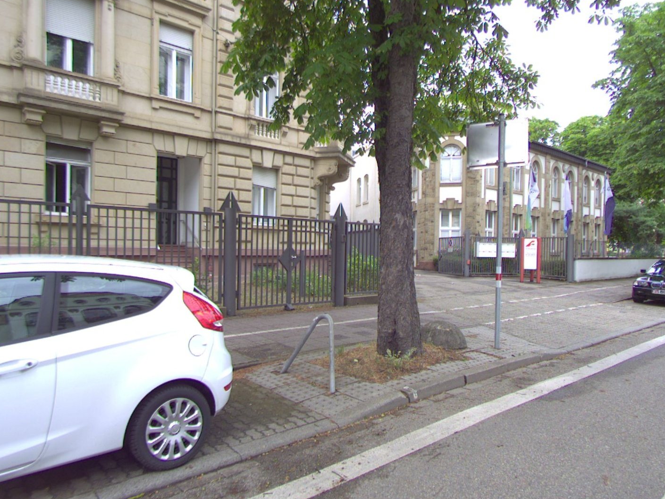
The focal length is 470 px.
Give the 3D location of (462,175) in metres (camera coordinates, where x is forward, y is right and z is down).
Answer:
(26.14, 7.17, -3.92)

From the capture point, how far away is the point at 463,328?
886 cm

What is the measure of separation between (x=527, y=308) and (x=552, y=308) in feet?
2.36

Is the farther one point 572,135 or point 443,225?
point 572,135

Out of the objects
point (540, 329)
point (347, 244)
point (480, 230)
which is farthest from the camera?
point (480, 230)

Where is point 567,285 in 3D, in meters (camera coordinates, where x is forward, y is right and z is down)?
(18.07, 8.94, 1.33)

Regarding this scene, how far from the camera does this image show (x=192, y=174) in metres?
15.8

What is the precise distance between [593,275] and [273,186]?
14.7m

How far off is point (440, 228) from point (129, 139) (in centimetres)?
1780

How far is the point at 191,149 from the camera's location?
14.8 meters

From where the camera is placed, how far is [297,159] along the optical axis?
680 inches

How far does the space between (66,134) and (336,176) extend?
1026 cm

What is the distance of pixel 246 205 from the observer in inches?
626

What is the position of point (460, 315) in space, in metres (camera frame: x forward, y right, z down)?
(10.45, 2.84, 1.41)

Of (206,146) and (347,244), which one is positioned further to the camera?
(206,146)

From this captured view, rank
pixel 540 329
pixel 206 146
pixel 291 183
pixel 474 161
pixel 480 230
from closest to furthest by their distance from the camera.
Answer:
1. pixel 474 161
2. pixel 540 329
3. pixel 206 146
4. pixel 291 183
5. pixel 480 230

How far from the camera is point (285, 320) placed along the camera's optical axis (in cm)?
883

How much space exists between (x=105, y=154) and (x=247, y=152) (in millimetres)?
4542

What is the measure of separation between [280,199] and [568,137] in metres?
42.5

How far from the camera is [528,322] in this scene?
995 cm

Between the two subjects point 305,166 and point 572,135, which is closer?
point 305,166

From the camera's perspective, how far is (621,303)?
13850 mm

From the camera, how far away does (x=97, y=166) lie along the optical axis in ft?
42.4
